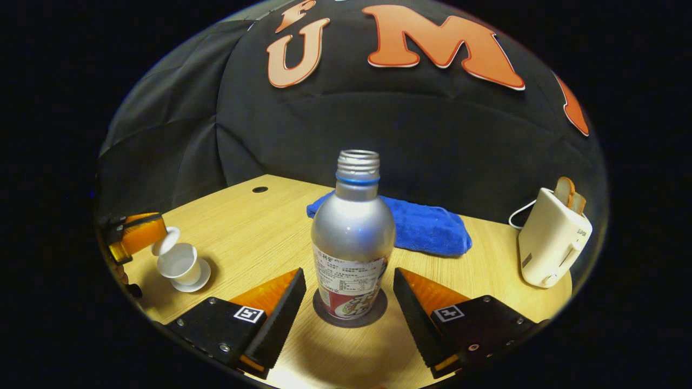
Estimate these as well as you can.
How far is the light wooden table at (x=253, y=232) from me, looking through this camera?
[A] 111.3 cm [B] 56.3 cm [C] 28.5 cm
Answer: [C] 28.5 cm
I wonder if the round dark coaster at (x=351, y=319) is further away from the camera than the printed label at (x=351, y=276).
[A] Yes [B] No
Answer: [A] Yes
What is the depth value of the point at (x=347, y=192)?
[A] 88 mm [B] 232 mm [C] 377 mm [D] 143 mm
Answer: [A] 88 mm
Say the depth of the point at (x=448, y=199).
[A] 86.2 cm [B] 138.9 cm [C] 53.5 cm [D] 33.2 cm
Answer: [D] 33.2 cm
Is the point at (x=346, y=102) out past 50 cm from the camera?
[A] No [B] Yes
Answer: [A] No
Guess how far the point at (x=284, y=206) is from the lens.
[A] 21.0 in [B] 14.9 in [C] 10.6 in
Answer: [B] 14.9 in
